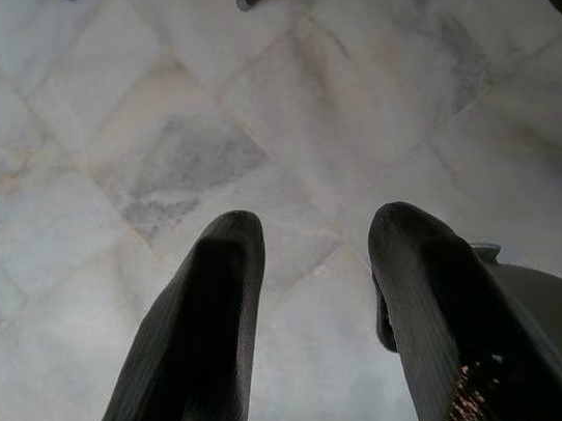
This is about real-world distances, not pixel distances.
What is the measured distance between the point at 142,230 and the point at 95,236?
88 millimetres

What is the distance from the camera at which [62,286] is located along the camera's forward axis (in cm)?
74.4

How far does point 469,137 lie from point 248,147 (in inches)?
13.57

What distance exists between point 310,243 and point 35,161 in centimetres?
52.0

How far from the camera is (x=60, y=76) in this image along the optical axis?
76.7 cm

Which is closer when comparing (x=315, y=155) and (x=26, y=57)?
(x=315, y=155)

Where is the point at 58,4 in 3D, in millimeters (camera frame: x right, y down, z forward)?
(-421, -390, 785)

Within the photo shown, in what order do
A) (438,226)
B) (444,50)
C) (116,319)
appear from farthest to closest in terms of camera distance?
1. (116,319)
2. (444,50)
3. (438,226)

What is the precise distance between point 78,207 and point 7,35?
382mm

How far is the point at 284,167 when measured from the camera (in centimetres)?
67.7

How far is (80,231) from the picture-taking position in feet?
2.427

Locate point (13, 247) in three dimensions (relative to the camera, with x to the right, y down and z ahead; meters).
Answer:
(-0.480, 0.066, 0.765)

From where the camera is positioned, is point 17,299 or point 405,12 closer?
point 405,12

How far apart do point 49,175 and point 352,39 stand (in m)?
0.577

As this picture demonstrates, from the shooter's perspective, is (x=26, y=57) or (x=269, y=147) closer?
(x=269, y=147)

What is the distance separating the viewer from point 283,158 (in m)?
0.677

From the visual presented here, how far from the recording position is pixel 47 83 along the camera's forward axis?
30.44 inches

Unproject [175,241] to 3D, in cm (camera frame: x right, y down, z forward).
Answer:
(-17.5, 5.1, 70.6)

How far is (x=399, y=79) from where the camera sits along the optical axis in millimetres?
648

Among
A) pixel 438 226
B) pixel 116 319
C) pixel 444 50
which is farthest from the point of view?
pixel 116 319

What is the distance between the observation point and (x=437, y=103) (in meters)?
0.638

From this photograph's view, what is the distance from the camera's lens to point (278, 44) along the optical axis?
68.3cm

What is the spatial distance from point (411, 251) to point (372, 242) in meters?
0.030
